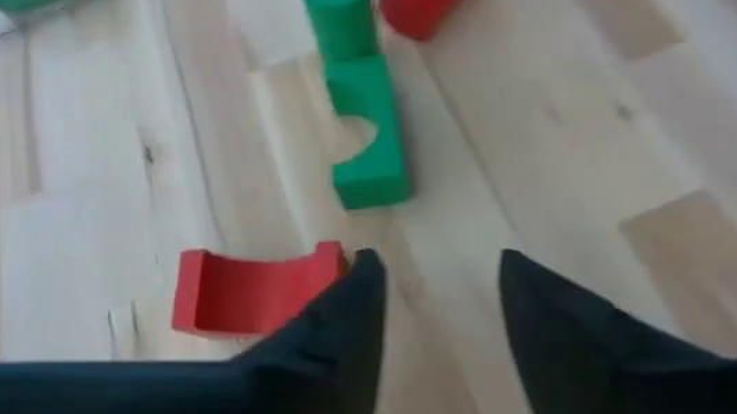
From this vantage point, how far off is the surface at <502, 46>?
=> 23 cm
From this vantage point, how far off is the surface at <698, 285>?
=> 17 cm
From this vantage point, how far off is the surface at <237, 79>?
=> 24 cm
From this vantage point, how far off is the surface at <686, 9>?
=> 23 cm
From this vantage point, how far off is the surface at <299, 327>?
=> 7 cm
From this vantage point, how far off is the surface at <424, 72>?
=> 23 cm
